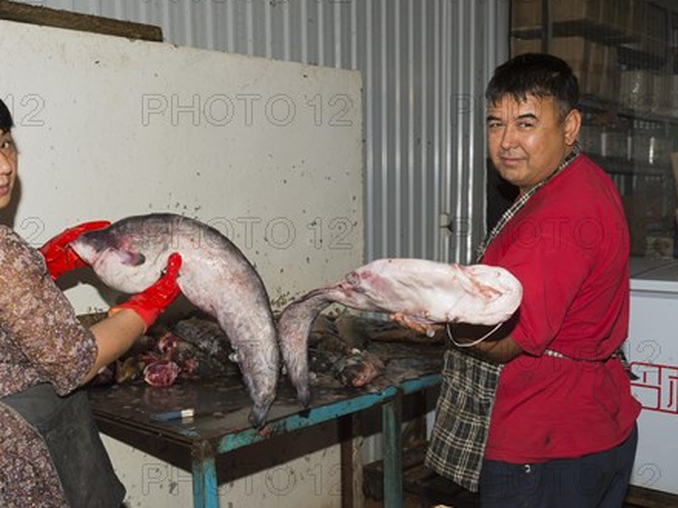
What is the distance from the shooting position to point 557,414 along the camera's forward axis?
92.5 inches

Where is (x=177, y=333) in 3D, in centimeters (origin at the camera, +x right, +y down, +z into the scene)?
(-69, 34, 334)

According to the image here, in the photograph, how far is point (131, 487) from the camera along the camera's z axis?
3486mm

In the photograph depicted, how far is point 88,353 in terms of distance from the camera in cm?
212

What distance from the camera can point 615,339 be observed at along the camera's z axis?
8.05ft

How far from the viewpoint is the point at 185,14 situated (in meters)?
4.06

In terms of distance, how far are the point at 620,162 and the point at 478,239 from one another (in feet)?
4.05

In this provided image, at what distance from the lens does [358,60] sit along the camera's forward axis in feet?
16.8

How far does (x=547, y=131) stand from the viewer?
2.42 meters

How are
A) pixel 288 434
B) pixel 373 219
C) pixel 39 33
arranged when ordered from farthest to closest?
pixel 373 219 → pixel 288 434 → pixel 39 33

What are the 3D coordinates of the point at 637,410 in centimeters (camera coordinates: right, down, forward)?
(94, 50, 254)

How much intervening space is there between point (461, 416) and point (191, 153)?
1829 millimetres

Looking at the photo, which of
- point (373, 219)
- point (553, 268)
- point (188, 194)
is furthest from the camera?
point (373, 219)

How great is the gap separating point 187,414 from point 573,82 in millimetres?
1649

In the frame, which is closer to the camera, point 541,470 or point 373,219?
point 541,470

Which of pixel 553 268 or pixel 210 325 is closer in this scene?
pixel 553 268

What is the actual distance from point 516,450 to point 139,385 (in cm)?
149

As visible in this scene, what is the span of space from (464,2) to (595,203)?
4185 millimetres

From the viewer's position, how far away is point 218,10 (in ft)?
13.9

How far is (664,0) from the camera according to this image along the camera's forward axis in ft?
20.0

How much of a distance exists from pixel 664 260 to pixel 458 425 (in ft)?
11.8

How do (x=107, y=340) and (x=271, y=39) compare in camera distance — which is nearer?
(x=107, y=340)

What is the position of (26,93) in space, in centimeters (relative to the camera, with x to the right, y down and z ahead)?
(-121, -63, 300)
